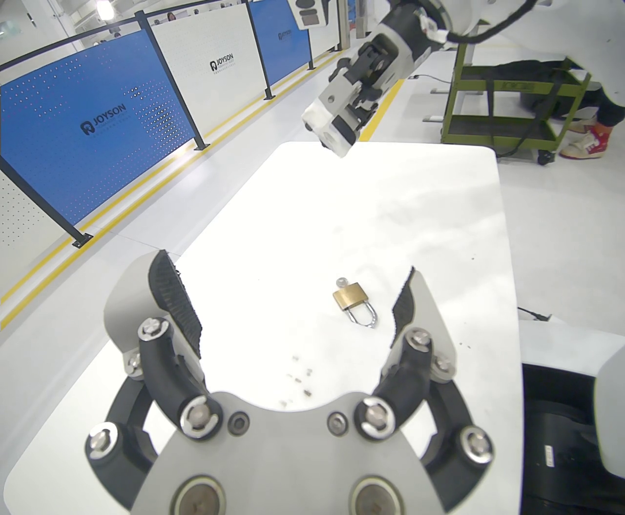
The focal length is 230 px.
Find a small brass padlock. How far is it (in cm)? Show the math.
Pixel: (350, 295)
Edge pixels: (338, 279), (372, 328)
Apparent size = sqrt((372 - 338)**2 + (328 - 279)**2) = 60 px
Actual size ~ 9.4 cm
Distance = focal length * actual size / apparent size = 230 * 9.4 / 60 = 36.0 cm
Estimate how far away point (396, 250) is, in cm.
40.9
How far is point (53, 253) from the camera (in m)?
1.61
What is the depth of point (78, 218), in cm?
169.1
